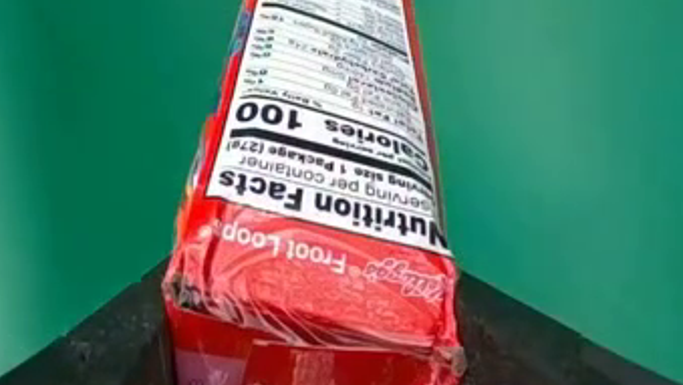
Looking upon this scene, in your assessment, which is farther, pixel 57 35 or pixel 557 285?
pixel 57 35

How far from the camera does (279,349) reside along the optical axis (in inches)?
3.17

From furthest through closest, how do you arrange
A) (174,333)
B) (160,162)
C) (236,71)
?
(160,162) → (236,71) → (174,333)

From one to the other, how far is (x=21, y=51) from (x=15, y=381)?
1.290 feet

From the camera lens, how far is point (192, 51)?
0.375 m

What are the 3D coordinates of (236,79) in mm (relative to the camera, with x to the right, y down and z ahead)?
(-17, -18, 103)

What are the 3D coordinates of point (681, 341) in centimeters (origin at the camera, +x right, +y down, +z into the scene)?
(15.9, 7.0, 33.7)

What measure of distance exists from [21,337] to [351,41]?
1.195 ft

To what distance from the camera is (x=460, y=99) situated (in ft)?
1.152

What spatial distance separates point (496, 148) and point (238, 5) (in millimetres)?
163

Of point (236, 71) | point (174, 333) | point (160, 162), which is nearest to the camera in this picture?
point (174, 333)

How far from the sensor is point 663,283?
33.8 centimetres

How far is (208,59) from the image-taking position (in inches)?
14.68

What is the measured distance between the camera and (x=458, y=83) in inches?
13.82

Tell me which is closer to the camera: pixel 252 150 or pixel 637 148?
pixel 252 150

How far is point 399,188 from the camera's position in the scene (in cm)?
9.7

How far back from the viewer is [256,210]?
0.275ft

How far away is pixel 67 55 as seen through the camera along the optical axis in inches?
15.32

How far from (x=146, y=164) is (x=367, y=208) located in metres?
0.314

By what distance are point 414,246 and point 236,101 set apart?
3.4cm

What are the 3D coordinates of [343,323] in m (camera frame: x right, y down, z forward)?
(0.000, 0.015, 0.079)

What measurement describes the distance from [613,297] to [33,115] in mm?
346
